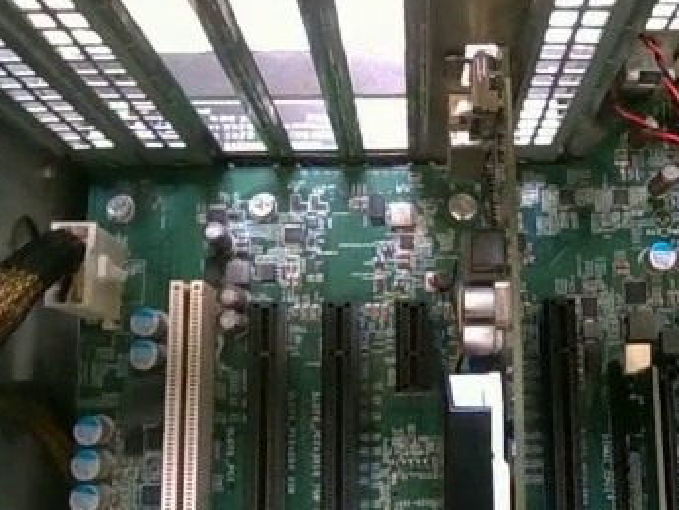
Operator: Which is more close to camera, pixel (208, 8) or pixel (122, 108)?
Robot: Pixel (208, 8) is in front.
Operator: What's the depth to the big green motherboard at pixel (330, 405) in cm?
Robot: It's about 21.4 centimetres away.
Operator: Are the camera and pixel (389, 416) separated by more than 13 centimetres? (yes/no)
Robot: yes
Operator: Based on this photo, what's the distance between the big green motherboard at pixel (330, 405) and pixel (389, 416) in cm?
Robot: That's roughly 1.7 centimetres.
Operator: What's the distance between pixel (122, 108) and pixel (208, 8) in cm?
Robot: They're about 5.1 centimetres apart.
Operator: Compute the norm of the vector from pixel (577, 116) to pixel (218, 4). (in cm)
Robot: Estimated: 9.4 centimetres.
